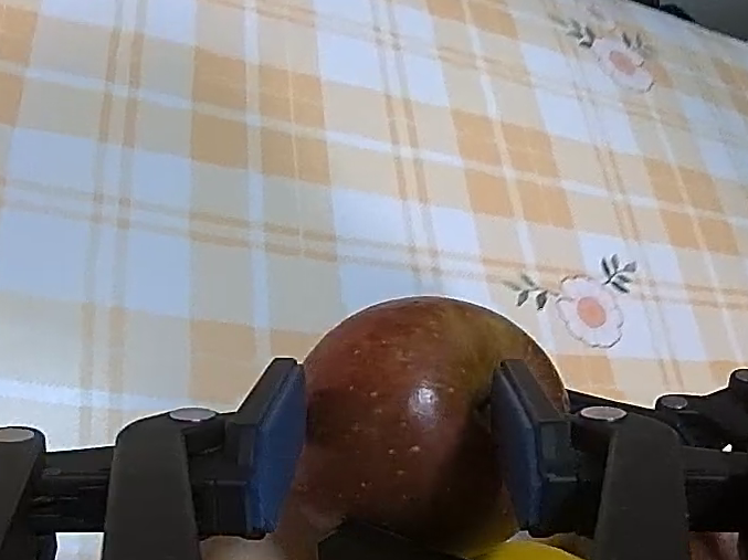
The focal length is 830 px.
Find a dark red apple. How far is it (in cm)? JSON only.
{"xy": [397, 451], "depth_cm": 14.7}
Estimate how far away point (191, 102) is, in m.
0.27
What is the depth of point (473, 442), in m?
0.15
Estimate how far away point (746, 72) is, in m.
0.50
